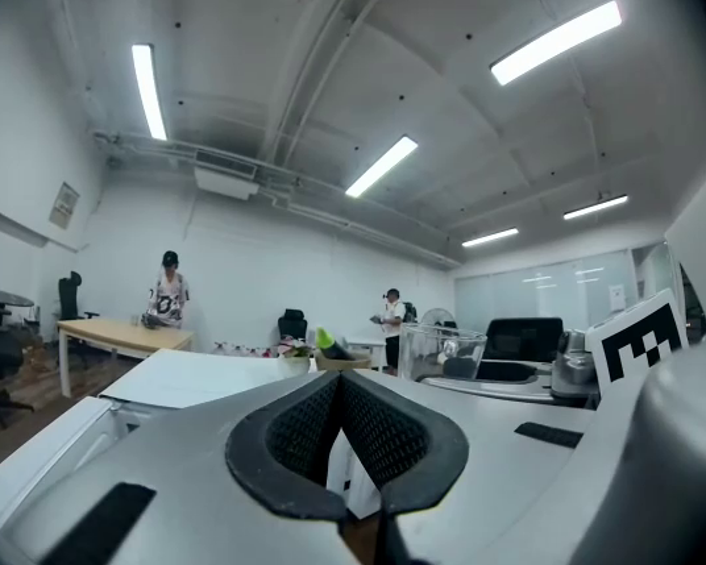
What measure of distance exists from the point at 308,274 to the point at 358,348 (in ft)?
5.282

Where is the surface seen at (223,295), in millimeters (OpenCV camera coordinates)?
(-2082, 232, 2822)

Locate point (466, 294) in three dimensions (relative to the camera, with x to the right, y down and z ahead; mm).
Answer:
(3234, 354, 5324)

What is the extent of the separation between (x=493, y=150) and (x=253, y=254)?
4422 mm

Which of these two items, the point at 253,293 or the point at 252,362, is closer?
the point at 252,362

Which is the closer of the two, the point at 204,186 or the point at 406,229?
the point at 204,186

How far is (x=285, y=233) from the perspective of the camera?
3.486 metres

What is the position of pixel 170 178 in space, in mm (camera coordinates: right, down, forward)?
(-3143, -1806, 2380)

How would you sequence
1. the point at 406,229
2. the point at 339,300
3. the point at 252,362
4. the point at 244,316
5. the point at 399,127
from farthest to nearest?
the point at 406,229 > the point at 339,300 > the point at 244,316 > the point at 399,127 > the point at 252,362

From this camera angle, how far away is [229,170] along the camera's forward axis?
230.0 centimetres

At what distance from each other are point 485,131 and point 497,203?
85.99 inches

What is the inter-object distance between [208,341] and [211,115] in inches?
133.78

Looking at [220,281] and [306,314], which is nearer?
[220,281]

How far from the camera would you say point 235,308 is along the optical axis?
2.907 meters

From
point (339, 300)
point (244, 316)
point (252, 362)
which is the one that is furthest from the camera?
point (339, 300)

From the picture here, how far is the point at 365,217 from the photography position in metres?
4.451

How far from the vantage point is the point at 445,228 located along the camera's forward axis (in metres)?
5.230

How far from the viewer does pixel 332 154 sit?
2.978 meters

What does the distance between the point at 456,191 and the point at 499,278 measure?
254.6cm

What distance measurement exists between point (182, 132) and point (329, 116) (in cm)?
232.7

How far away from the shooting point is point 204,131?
2.045 meters

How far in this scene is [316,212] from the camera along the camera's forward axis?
3.238 meters

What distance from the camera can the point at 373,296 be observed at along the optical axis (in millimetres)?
4395
